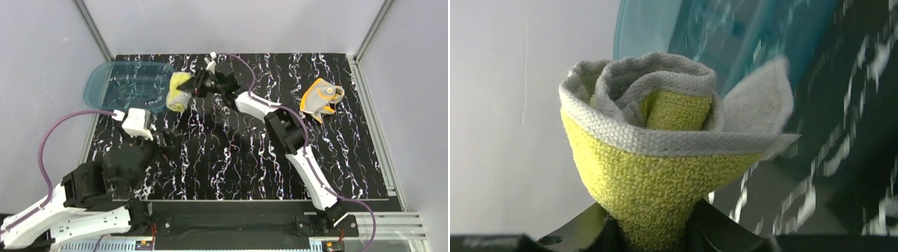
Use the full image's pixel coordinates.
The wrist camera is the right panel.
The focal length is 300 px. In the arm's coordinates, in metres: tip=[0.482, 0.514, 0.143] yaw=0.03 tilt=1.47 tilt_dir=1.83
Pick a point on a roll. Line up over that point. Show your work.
Roll: pixel (660, 162)
Spot straight below the gripper: (831, 203)
Gap right in the image ~ 0.063 m (measured in the arm's xy plane; from this camera angle, the point appears left of the landing spot)
Gap up in the image ~ -0.018 m (measured in the arm's xy plane; from this camera angle, the point appears above the landing spot)
Image right, in the arm's axes = (cos(yaw), sin(yaw)) = (cos(0.03), sin(0.03)) = (1.000, 0.030)
Image up, in the arm's axes = (-sin(yaw), cos(yaw)) = (-0.030, 1.000)
Move = gap right * image right + gap up * image up = 0.063 * (1.000, 0.030) + (-0.018) * (-0.030, 1.000) = (0.064, -0.016) m
New position = tip + move = (0.482, 0.514) + (0.064, -0.016) = (0.546, 0.498) m
Length of the move = sqrt(0.064**2 + (-0.016)**2) = 0.066 m
Lined up before moving (within 0.02 m)? 0.066 >= 0.02, so no
